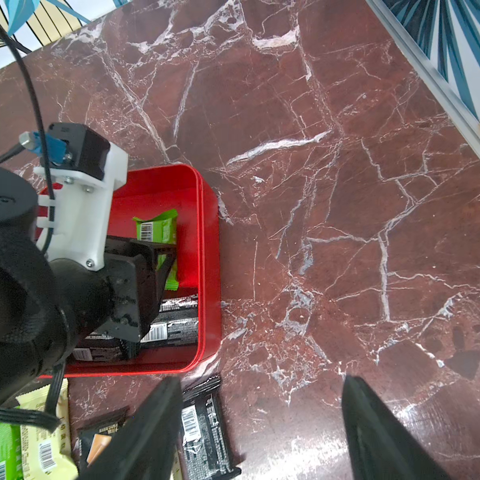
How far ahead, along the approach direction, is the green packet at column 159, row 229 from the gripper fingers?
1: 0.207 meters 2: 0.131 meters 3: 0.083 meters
1: 0.207 meters
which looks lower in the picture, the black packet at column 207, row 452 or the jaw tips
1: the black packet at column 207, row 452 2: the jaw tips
1: the black packet at column 207, row 452
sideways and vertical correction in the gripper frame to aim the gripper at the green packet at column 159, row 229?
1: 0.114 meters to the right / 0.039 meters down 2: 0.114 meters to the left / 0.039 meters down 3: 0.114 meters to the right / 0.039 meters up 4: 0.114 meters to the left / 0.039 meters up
2: 0.114 meters to the left / 0.039 meters down
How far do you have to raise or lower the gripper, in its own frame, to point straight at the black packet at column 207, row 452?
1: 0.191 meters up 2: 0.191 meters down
2: 0.191 meters down
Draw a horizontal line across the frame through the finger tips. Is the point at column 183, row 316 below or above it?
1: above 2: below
1: above
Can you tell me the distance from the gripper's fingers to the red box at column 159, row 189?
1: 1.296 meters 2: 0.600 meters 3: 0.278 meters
3: 0.278 meters
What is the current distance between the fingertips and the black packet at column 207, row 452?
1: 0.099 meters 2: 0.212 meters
2: 0.212 meters
